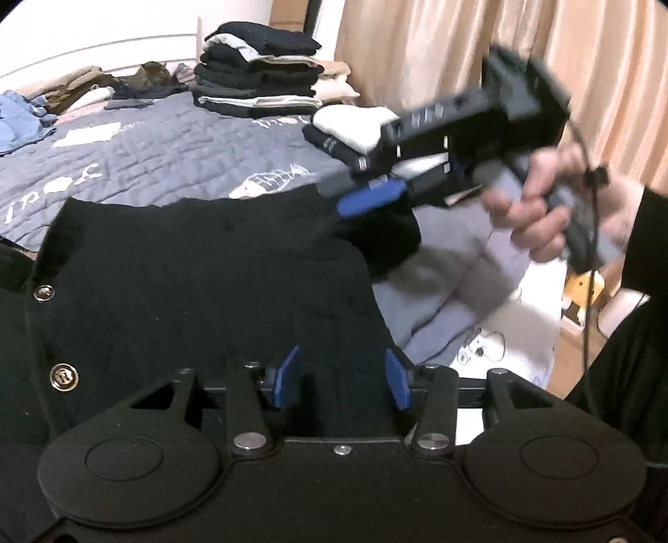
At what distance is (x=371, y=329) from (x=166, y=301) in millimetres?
144

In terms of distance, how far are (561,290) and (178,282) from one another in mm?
495

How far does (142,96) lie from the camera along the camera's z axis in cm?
91.2

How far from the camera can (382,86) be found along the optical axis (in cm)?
137.6

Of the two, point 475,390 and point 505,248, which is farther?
point 505,248

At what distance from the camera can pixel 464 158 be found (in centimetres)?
20.7

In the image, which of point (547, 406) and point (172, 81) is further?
point (172, 81)

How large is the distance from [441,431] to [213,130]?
0.688 m

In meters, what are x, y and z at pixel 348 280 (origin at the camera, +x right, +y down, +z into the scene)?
(0.004, 0.003, 0.236)

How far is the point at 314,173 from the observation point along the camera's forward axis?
449 mm

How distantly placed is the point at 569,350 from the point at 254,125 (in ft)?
4.124

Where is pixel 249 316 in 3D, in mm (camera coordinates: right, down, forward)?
(-62, 27, 201)

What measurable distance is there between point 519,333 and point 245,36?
0.900 m

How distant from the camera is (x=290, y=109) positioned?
2.503 ft

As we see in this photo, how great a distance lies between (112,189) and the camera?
349 millimetres

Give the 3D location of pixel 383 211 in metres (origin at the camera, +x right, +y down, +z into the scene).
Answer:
(0.036, -0.056, 0.272)

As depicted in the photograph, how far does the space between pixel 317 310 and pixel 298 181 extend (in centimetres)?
25.9

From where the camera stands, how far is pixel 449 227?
396 mm

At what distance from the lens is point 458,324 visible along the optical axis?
0.932 ft

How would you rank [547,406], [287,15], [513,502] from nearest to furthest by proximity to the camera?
[513,502] < [547,406] < [287,15]

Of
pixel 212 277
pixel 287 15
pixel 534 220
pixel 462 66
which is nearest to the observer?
pixel 534 220

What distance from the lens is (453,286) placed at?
0.311 meters

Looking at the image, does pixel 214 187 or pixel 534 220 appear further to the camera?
pixel 214 187
